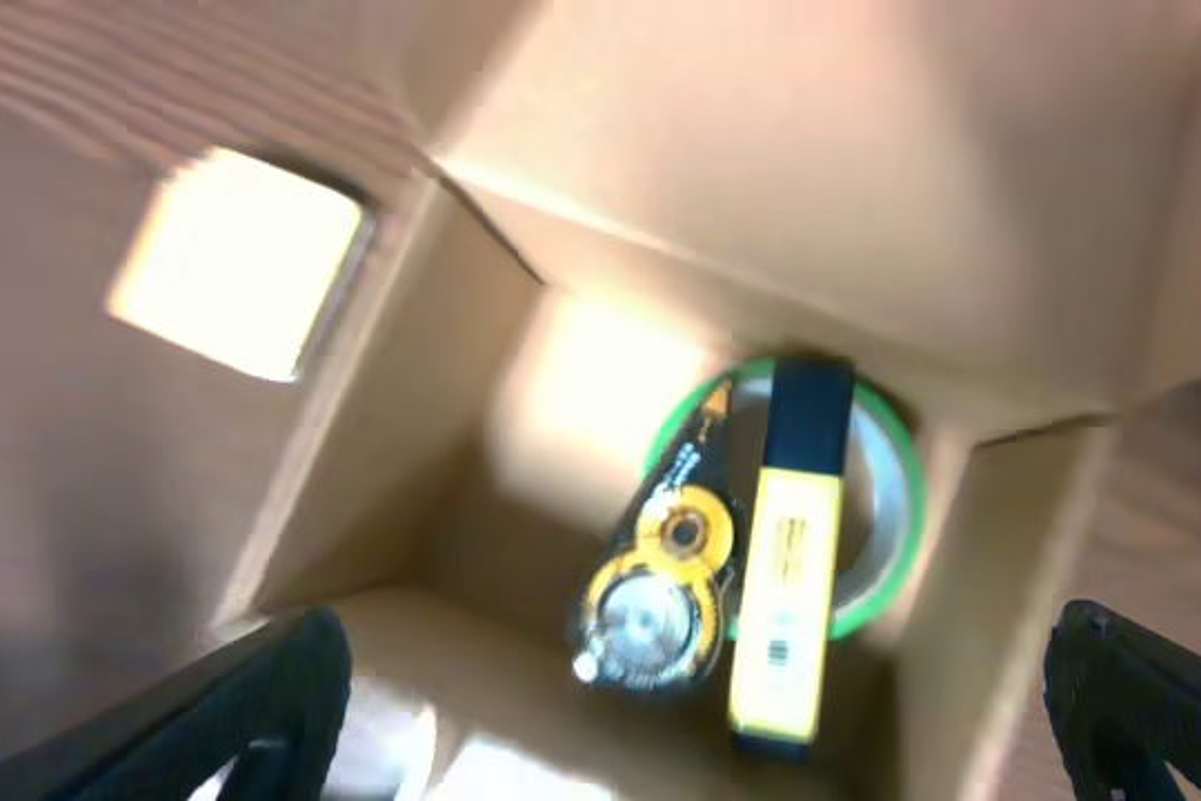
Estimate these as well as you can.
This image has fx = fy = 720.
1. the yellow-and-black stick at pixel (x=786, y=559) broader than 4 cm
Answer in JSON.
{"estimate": false}
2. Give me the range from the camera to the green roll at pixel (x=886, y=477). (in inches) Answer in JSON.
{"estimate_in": 9.0}
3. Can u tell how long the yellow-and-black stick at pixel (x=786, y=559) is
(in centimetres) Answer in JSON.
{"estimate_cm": 11.5}
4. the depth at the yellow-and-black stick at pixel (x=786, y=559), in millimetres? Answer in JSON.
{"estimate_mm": 214}
